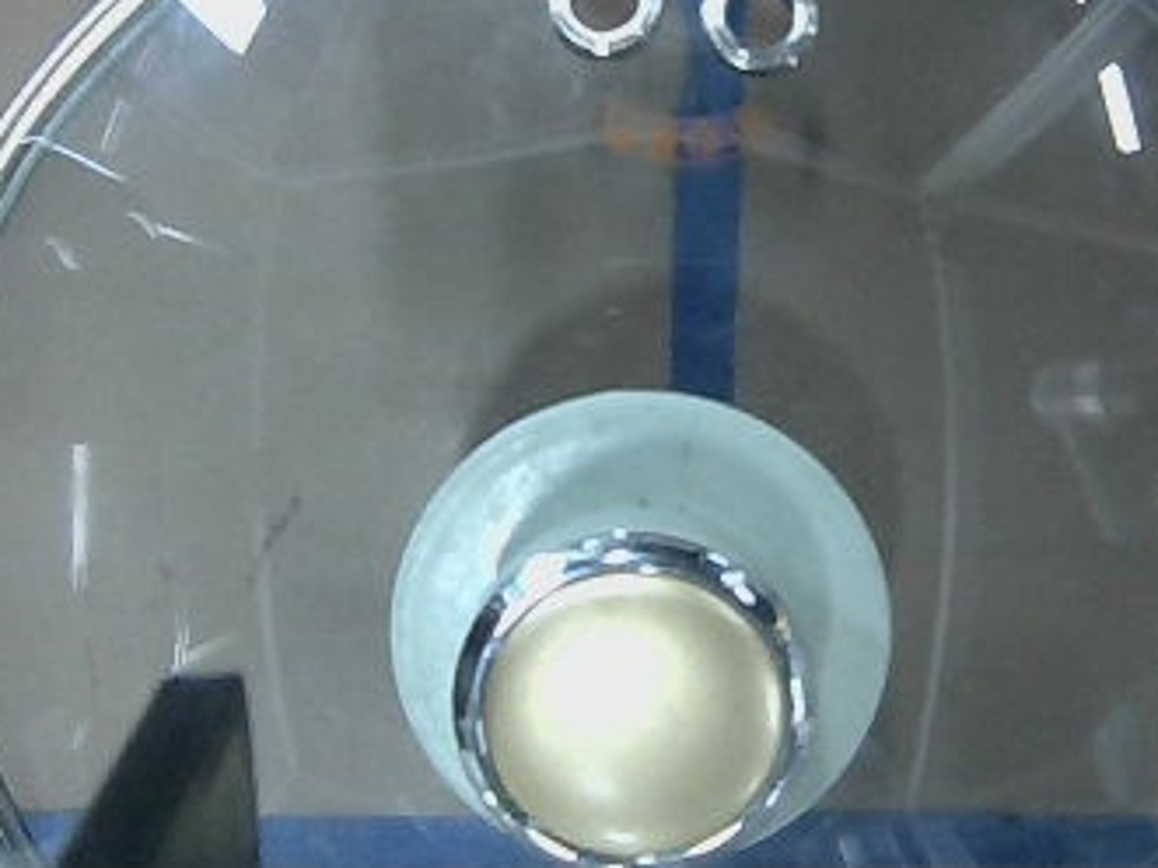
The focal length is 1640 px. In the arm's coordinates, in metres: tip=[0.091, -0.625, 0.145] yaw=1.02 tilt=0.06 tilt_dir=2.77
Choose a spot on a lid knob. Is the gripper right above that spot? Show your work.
Lid knob: pixel (634, 691)
Spot straight below the gripper: (729, 602)
Offset right in the picture ≈ -0.012 m
Offset up in the picture ≈ -0.011 m
Picture right, in the arm's axes = (cos(yaw), sin(yaw)) = (cos(1.02), sin(1.02)) = (0.523, 0.852)
Picture up, in the arm's axes = (-sin(yaw), cos(yaw)) = (-0.852, 0.523)
Move = offset right × picture right + offset up × picture up = -0.012 × (0.523, 0.852) + (-0.011) × (-0.852, 0.523) = (0.003, -0.016) m
Target = tip + move = (0.091, -0.625) + (0.003, -0.016) = (0.094, -0.641) m
Length of the move = √(0.003² + (-0.016)²) = 0.016 m
Lined up (within 0.02 m)? 0.016 < 0.02, so yes
